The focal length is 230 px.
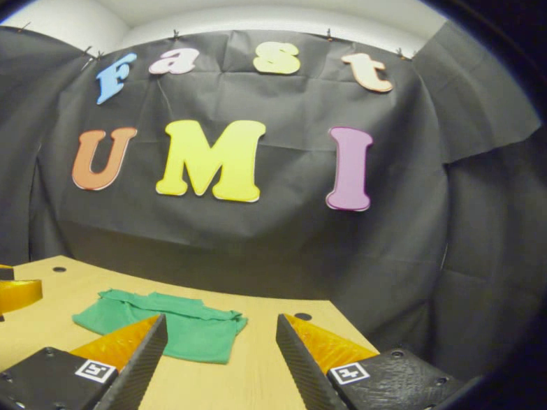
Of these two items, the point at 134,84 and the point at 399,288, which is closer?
the point at 399,288

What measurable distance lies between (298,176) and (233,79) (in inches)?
21.58

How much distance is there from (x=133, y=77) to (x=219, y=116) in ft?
2.04

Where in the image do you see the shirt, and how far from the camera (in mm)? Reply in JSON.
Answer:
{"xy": [173, 322], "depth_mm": 438}

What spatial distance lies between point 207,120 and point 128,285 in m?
0.72

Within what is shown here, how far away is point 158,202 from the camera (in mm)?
677

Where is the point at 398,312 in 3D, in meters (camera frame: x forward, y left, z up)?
(0.636, -0.487, -0.416)

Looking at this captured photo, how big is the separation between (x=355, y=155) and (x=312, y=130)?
177 mm

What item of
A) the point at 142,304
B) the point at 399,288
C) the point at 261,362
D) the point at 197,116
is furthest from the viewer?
the point at 197,116

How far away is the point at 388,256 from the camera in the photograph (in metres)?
0.68

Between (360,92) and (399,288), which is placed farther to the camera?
(360,92)

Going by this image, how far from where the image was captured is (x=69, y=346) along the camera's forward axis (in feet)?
0.67

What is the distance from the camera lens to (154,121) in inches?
29.37

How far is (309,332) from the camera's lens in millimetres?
113

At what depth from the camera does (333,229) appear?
0.69 metres

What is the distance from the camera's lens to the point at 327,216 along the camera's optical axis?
689 millimetres

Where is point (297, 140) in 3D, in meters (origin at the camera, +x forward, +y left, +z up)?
(0.733, -0.088, 0.249)

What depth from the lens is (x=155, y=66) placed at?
0.81m
